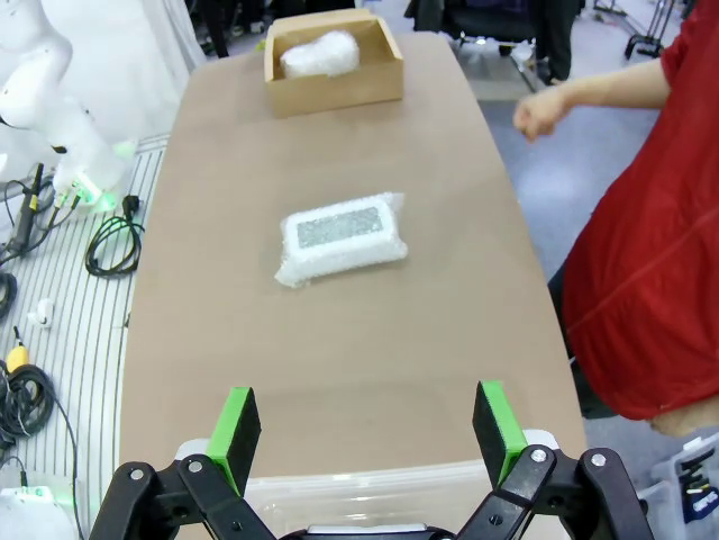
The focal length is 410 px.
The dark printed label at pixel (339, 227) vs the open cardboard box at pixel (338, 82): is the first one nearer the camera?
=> yes
